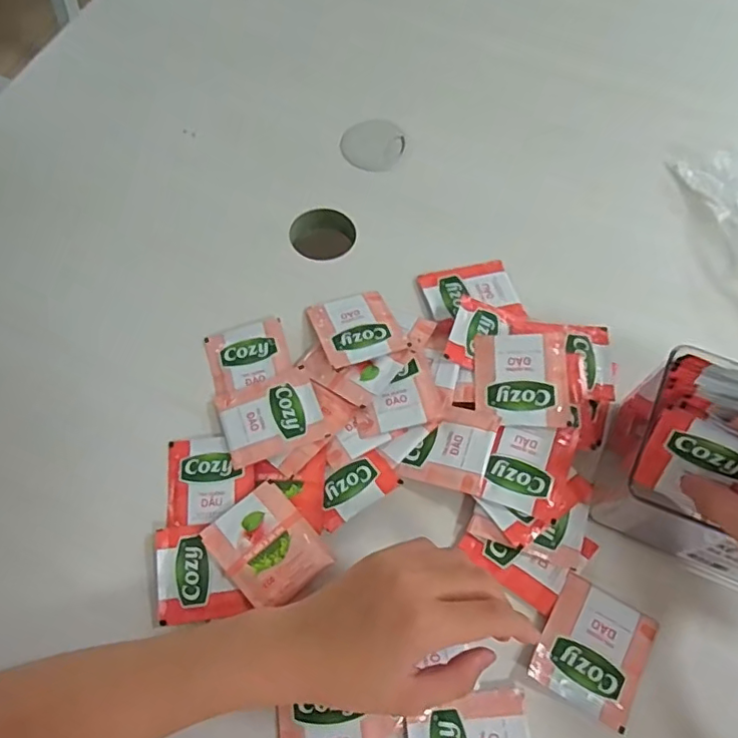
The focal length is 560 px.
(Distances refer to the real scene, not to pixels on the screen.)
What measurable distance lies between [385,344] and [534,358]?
112 mm

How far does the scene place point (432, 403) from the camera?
428 millimetres

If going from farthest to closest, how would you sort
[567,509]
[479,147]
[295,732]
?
[479,147] > [567,509] > [295,732]

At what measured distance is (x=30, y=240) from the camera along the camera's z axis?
0.502 meters

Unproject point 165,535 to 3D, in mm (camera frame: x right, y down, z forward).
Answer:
(-146, 120, 373)

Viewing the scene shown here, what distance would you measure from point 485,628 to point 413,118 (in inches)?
19.42

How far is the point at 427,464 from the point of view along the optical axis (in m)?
0.411

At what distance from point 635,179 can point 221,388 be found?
43.9 centimetres

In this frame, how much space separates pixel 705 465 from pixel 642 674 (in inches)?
5.49

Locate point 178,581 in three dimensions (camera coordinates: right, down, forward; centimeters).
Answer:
(-13.1, 14.6, 35.6)

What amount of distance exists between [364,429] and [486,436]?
0.089m

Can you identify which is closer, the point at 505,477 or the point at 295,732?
the point at 295,732

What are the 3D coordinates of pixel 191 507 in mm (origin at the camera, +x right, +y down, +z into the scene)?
(-131, 102, 386)

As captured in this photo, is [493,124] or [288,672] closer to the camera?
[288,672]

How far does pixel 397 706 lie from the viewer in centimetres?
29.1

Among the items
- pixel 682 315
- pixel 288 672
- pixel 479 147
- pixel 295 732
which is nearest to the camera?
pixel 288 672

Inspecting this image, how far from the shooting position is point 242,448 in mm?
407

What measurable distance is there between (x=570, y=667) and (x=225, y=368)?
0.324 meters

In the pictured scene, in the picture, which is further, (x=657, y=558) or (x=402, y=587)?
(x=657, y=558)

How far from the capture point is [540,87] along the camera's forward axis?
2.093 feet

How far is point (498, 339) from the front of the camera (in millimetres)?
456

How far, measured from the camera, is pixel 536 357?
44.4 centimetres

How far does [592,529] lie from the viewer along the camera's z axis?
40.8 cm
